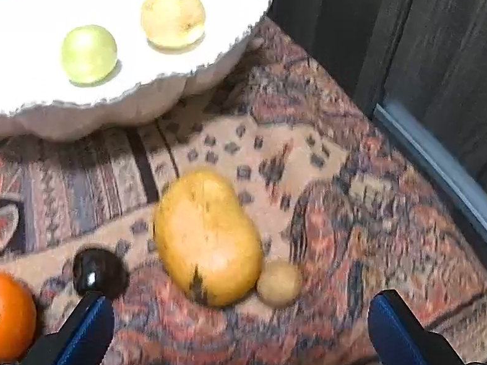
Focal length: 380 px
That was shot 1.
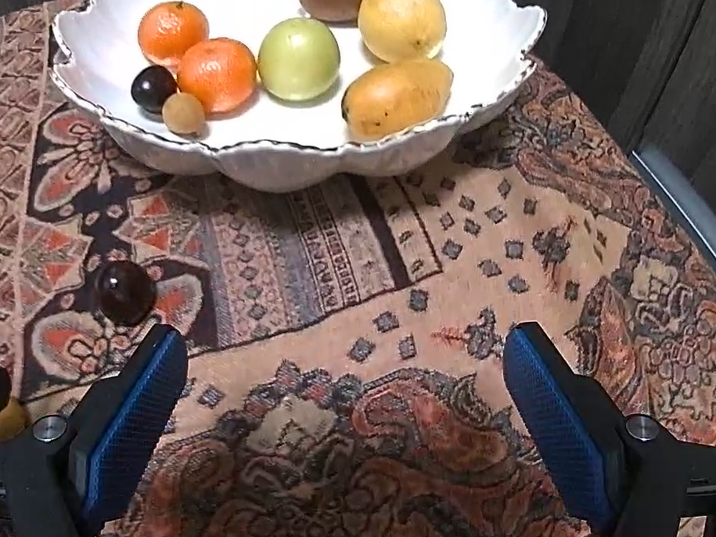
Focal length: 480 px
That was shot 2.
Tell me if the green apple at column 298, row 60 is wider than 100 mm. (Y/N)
N.

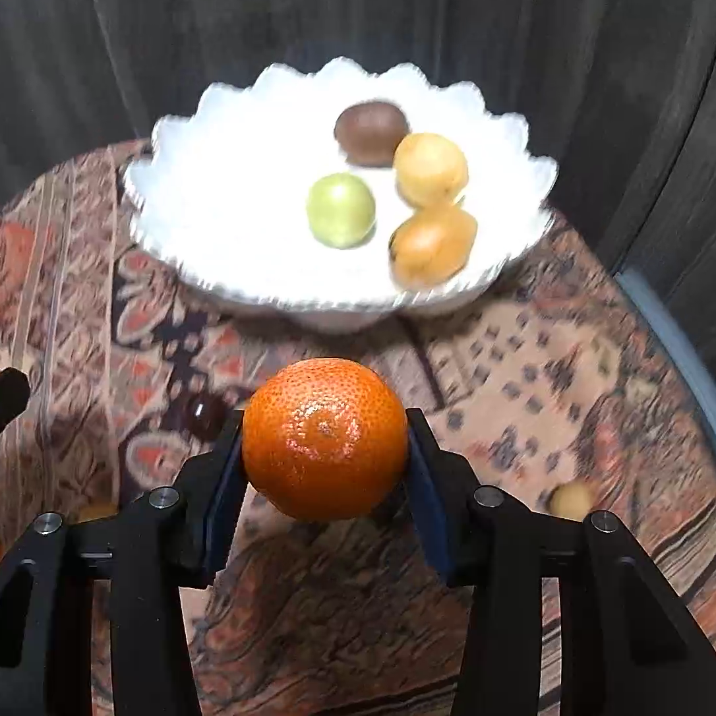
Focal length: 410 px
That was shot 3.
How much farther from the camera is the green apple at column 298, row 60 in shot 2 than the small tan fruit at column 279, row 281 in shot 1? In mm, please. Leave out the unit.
77

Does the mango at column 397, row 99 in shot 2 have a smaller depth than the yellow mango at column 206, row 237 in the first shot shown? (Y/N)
N.

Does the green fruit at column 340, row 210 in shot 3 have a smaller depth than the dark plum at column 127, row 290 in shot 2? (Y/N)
N.

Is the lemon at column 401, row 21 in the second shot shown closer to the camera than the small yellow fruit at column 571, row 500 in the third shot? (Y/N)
N.

